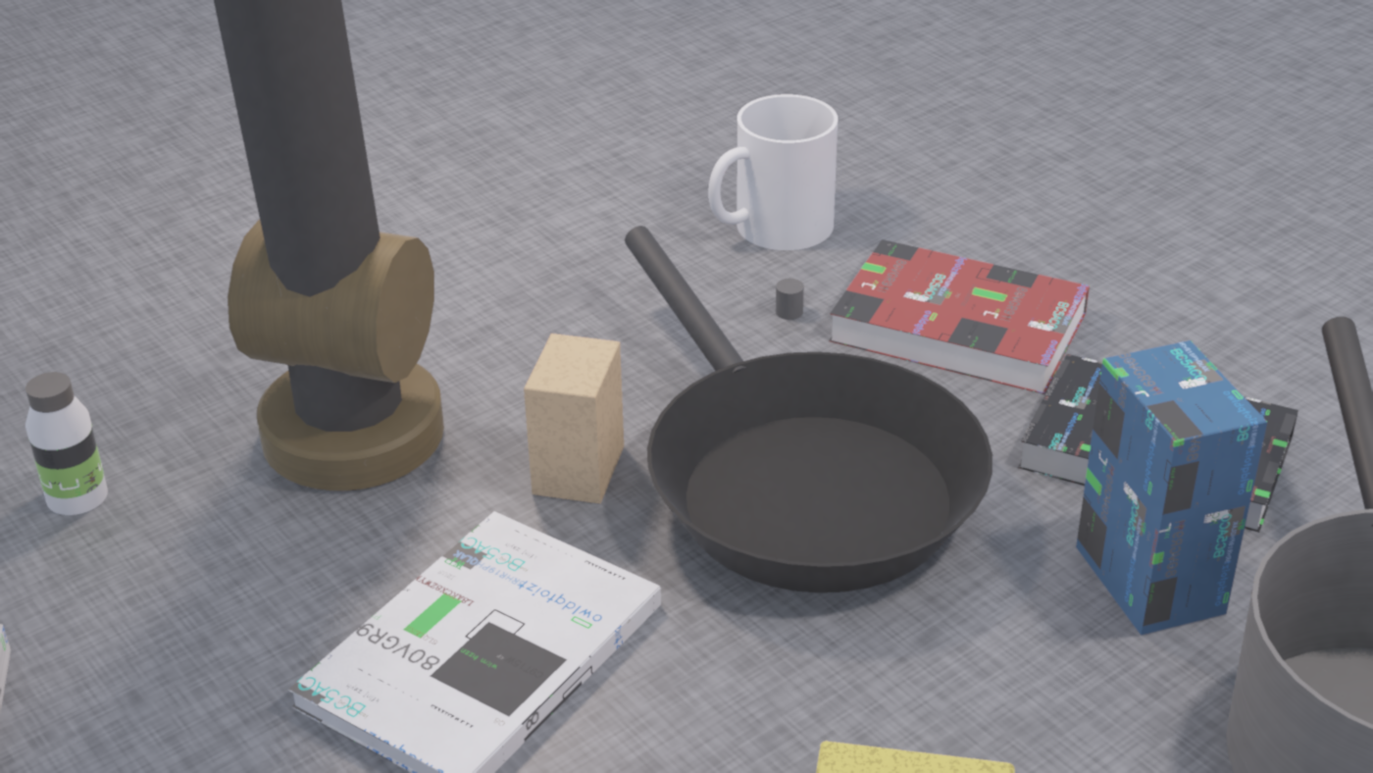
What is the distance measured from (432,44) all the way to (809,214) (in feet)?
1.764

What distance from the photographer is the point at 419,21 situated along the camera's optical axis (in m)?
1.986

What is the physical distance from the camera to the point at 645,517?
1.337m

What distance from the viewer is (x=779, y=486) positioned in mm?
1357

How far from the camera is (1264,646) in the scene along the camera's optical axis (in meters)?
1.068

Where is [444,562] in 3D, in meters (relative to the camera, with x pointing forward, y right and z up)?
(1.277, -0.162, -0.118)

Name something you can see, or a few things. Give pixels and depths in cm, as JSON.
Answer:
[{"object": "pan", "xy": [809, 456], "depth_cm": 138.3}, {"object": "bottle", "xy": [64, 445], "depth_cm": 131.2}]

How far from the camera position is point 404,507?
134.9 centimetres

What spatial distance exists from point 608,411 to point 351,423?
0.611ft

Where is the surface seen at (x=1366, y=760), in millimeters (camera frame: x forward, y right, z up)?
(1026, 367, -202)

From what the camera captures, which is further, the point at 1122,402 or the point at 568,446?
the point at 568,446

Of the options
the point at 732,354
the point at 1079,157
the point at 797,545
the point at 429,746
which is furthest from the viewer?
the point at 1079,157

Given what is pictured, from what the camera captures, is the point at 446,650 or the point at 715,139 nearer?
the point at 446,650

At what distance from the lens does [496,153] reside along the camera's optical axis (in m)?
1.758

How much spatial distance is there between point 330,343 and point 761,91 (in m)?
0.686

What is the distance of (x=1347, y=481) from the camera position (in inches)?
53.53

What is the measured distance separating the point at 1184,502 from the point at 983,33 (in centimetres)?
88.5

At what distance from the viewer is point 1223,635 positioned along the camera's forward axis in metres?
1.235
